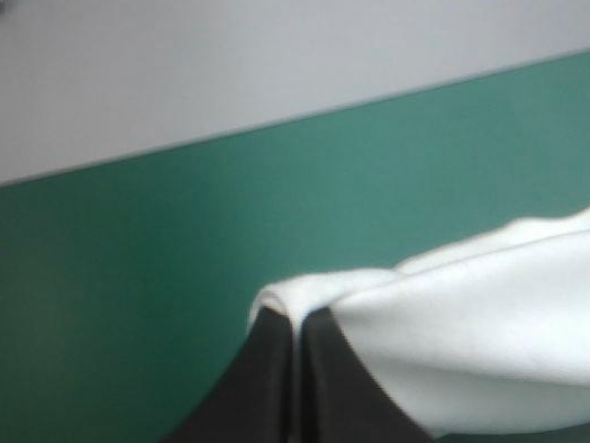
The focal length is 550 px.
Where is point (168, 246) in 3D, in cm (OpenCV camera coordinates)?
(-9.9, 2.0, 43.6)

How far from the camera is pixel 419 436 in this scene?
0.240ft

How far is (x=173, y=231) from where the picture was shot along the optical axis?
17.46 inches

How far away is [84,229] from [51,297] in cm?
5.9

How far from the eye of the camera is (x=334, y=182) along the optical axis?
451mm

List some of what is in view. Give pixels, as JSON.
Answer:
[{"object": "T-shirt", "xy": [501, 318]}]

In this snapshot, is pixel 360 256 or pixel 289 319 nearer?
pixel 289 319

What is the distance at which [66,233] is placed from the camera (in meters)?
0.451

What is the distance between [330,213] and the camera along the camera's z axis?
1.431 ft

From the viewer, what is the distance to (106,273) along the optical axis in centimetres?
42.8

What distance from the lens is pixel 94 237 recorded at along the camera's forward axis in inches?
17.54

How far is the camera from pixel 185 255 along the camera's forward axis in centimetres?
43.0

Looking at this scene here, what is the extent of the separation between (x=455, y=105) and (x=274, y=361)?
0.435 metres

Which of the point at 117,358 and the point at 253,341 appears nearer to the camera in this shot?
the point at 253,341

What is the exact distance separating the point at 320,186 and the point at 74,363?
22.4cm

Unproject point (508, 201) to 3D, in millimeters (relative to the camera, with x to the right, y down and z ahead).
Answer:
(164, -15, 429)

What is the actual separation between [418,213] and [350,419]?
0.366m
